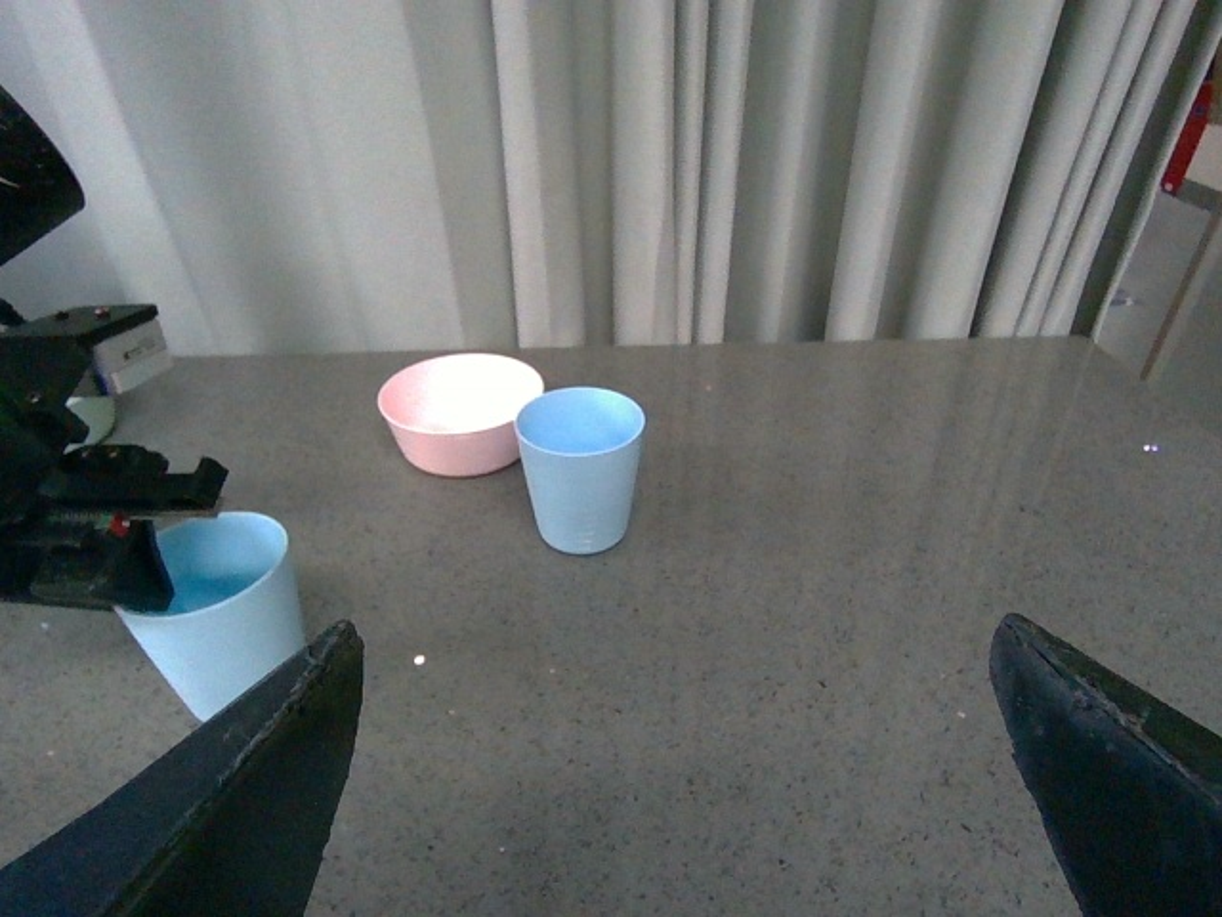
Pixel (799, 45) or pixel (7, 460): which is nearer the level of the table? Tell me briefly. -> Of pixel (799, 45) and pixel (7, 460), pixel (7, 460) is lower.
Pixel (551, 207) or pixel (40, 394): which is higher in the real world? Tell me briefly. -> Of pixel (551, 207) and pixel (40, 394), pixel (40, 394) is higher.
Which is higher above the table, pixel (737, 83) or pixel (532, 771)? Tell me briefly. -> Of pixel (737, 83) and pixel (532, 771), pixel (737, 83) is higher.
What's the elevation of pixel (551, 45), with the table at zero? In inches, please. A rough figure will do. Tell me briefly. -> Pixel (551, 45) is 10 inches above the table.
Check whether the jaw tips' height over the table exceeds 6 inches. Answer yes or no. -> yes
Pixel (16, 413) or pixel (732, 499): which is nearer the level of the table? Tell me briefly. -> The one that's lower is pixel (732, 499).
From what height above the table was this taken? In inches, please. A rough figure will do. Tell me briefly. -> The lens's height over the table is 12 inches.
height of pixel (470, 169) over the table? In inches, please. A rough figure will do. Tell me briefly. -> Relative to the table, the height of pixel (470, 169) is 6 inches.
